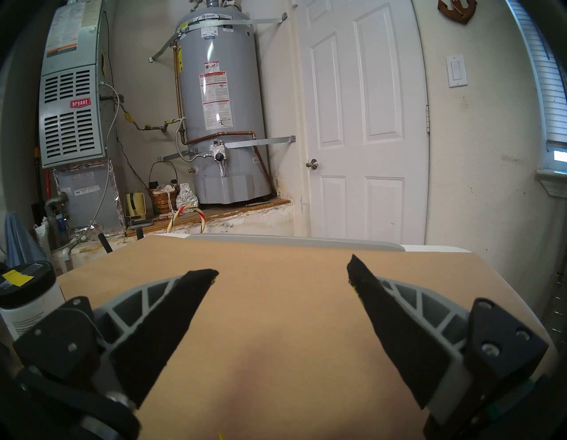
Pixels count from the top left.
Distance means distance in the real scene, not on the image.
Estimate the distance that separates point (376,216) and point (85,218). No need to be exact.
Approx. 65 in.
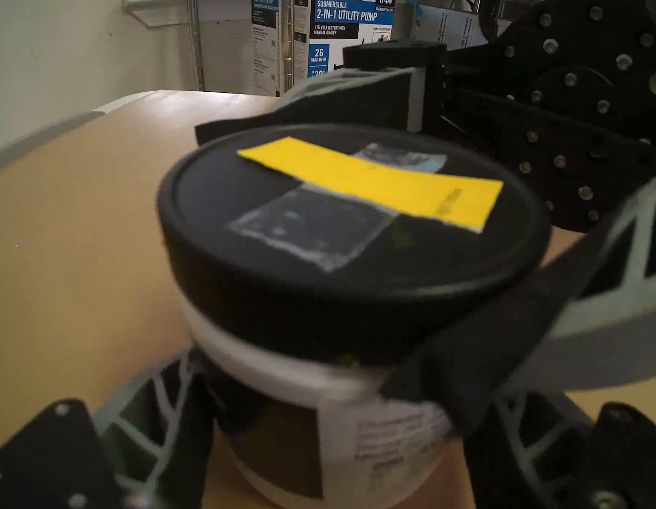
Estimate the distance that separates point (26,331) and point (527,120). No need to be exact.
Approx. 8 in.
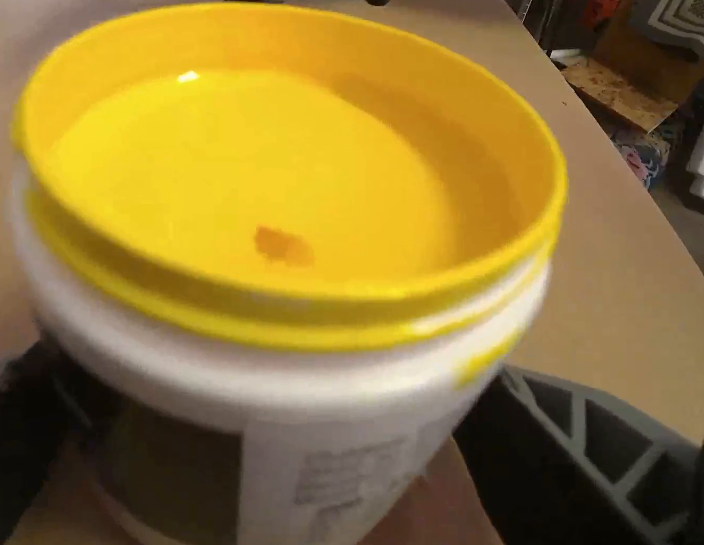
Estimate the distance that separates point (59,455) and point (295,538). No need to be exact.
Approx. 2 in.
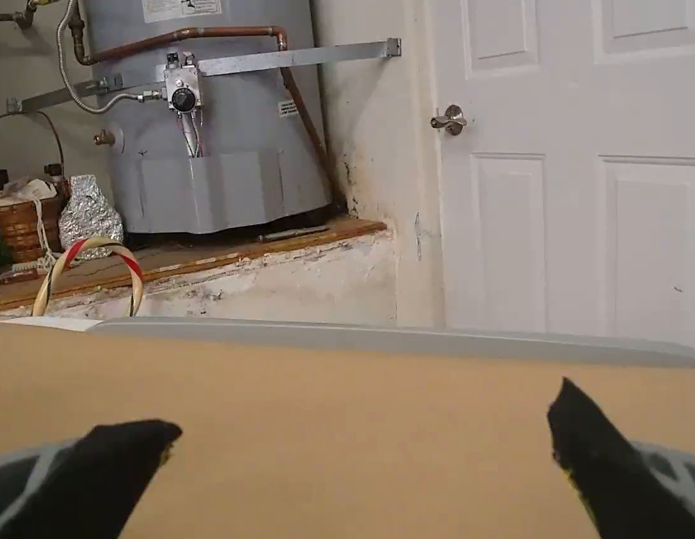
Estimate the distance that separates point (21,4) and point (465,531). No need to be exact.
Approx. 78 in.
